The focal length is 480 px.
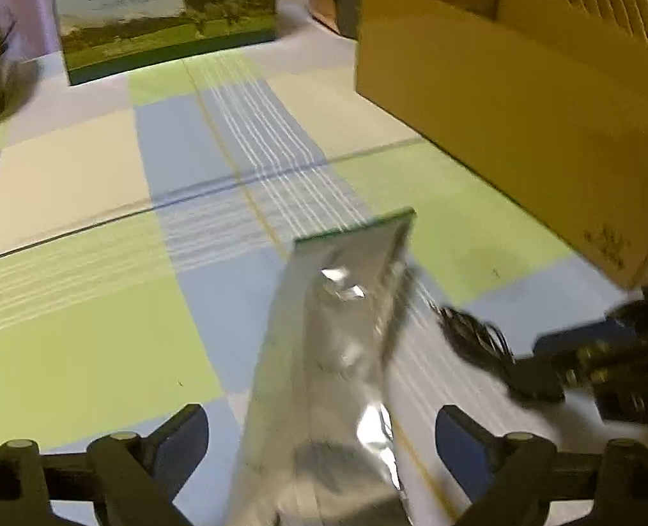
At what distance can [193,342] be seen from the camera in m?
0.254

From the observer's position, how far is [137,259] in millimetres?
299

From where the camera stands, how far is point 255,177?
1.203 ft

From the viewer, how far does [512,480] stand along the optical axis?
7.6cm

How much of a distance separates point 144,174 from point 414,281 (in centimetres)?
23.1

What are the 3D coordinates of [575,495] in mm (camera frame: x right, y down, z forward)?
(52, 46, 79)

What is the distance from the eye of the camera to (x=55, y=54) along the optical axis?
1.877ft

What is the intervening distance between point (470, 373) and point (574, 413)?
0.215 feet

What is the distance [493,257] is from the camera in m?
0.315

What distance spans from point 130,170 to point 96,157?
1.75 inches

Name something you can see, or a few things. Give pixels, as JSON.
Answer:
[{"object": "silver foil pouch", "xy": [333, 390]}]

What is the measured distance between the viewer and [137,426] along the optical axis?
21.5cm

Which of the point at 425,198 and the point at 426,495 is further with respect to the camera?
the point at 425,198

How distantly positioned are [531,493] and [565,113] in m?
0.289

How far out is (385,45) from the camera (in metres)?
0.413

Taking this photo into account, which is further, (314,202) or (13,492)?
(314,202)

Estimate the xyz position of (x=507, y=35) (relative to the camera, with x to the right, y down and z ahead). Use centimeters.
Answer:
(13.1, -16.6, 29.8)

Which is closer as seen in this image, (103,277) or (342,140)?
(103,277)
